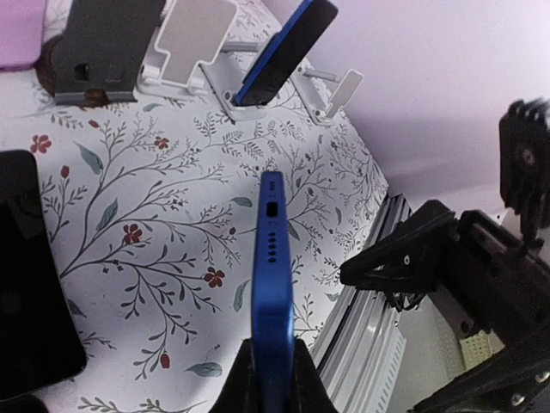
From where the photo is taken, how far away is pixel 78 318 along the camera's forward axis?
143 millimetres

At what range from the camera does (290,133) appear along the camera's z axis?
0.392m

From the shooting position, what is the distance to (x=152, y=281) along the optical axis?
0.618ft

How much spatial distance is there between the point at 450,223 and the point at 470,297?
5.0 cm

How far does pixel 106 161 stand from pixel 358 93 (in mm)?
551

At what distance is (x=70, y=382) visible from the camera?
0.121m

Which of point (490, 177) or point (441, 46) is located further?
point (490, 177)

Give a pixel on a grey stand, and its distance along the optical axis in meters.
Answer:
(107, 44), 0.165 meters

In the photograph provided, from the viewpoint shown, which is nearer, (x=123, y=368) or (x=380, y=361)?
(x=123, y=368)

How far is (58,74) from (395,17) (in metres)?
0.598

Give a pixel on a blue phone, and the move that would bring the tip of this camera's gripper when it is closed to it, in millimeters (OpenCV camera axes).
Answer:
[288, 52], offset (16, -206, 180)

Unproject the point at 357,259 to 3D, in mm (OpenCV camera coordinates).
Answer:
(47, 31, 154)

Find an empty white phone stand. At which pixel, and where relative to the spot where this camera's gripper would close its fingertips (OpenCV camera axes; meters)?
[344,90], offset (0.115, -0.230, 0.342)

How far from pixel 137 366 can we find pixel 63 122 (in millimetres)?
182

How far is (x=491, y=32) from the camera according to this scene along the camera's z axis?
0.397 m

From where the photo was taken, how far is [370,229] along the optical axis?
1.489 feet

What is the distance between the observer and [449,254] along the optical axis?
0.561ft

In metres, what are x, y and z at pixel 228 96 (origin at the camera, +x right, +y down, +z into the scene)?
(-0.048, -0.115, 0.304)

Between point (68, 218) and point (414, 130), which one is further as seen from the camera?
point (414, 130)

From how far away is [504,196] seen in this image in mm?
119
